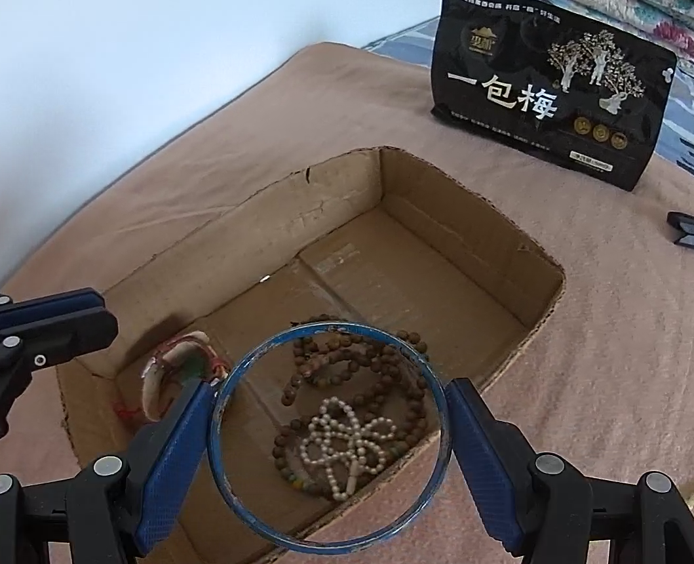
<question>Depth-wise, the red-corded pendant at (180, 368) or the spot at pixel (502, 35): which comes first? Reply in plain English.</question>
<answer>Measured from the camera, the closer of the red-corded pendant at (180, 368) and the spot at pixel (502, 35) is the red-corded pendant at (180, 368).</answer>
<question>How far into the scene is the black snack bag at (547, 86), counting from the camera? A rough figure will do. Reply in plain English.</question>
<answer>The black snack bag at (547, 86) appears at a camera distance of 310 mm.</answer>
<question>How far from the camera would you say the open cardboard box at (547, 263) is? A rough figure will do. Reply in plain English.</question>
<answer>The range from the camera to the open cardboard box at (547, 263) is 202 mm.</answer>
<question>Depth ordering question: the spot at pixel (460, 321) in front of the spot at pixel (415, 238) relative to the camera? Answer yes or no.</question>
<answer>yes</answer>
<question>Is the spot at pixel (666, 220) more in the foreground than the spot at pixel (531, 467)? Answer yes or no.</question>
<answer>no</answer>
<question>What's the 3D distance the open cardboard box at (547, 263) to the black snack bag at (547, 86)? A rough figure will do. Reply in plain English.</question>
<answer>Going straight from the open cardboard box at (547, 263) to the black snack bag at (547, 86) covers 217 mm.</answer>
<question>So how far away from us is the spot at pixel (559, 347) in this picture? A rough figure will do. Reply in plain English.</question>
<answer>From the viewpoint of this photo, the spot at pixel (559, 347) is 236 mm away.</answer>
